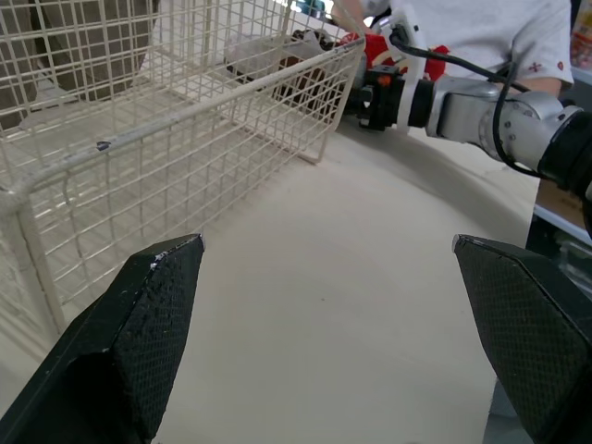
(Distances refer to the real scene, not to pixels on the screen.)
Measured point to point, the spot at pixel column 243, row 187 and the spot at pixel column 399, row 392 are 180 millimeters apart.
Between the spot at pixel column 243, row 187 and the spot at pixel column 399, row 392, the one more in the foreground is the spot at pixel column 399, row 392.
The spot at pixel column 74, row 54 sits 242 millimeters from the camera.
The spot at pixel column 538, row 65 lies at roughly 875 millimeters from the camera.
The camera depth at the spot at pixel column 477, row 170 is 408 millimeters.
